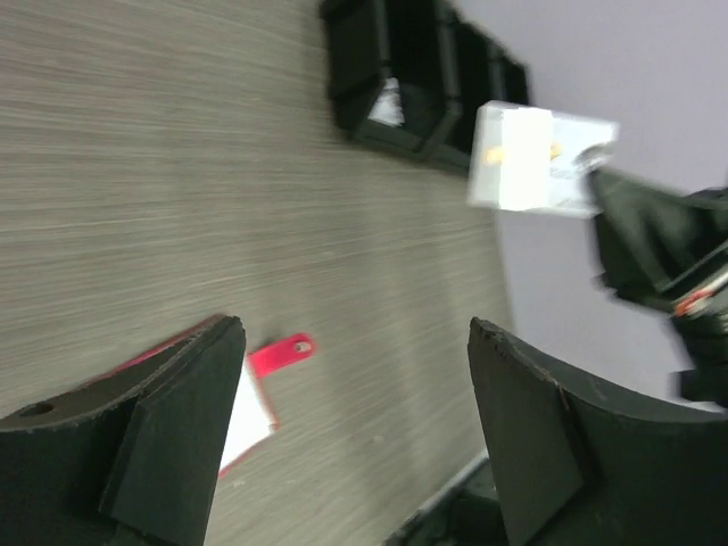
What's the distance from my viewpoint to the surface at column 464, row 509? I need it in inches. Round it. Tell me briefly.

Close to 20 inches.

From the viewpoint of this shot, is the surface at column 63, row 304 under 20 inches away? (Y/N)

Y

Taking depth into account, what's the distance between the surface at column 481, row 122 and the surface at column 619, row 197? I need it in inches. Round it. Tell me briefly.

Close to 4 inches.

